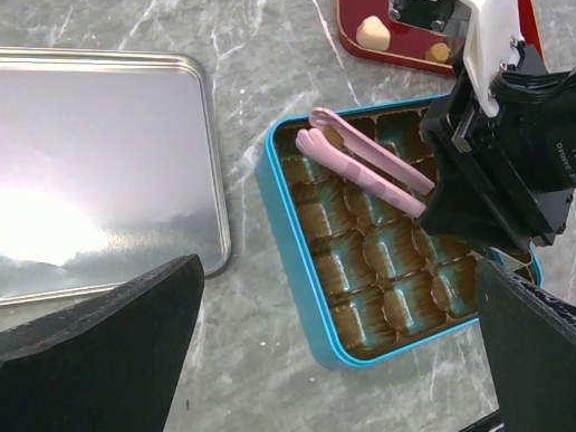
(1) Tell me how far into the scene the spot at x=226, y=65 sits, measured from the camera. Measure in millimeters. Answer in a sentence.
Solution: The camera is 425mm from the spot at x=226, y=65.
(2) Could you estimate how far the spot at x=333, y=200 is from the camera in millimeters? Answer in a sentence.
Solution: That's 385mm.
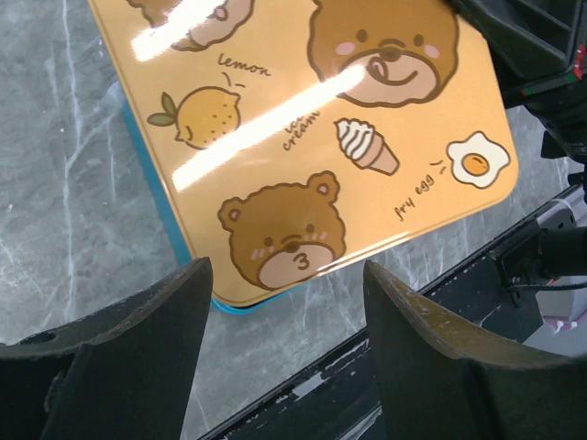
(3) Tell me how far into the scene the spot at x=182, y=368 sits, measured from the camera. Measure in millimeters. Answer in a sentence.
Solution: The camera is 115mm from the spot at x=182, y=368.
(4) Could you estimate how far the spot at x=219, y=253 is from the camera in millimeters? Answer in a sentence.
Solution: That's 191mm.
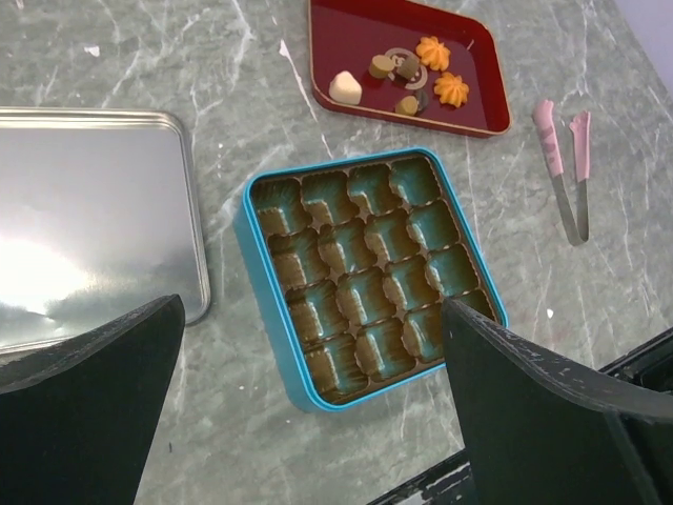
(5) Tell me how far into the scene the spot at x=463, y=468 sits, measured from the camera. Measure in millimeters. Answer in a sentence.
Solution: The camera is 386mm from the spot at x=463, y=468.
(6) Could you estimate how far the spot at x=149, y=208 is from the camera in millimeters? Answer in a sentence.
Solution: That's 363mm.
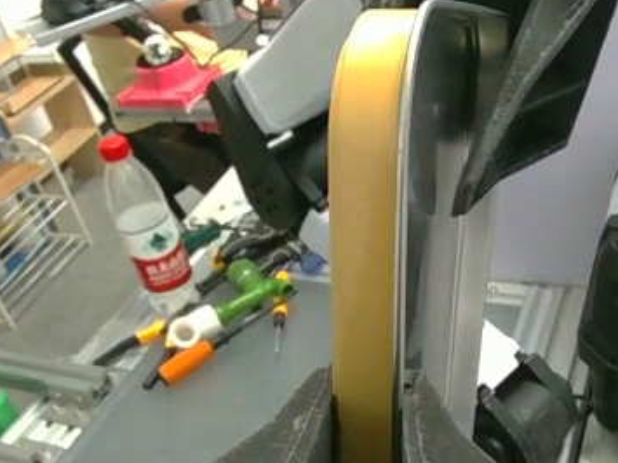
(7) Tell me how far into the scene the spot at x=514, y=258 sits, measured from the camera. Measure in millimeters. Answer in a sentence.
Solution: The camera is 862mm from the spot at x=514, y=258.
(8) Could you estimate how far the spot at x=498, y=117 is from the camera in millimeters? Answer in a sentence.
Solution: That's 214mm.
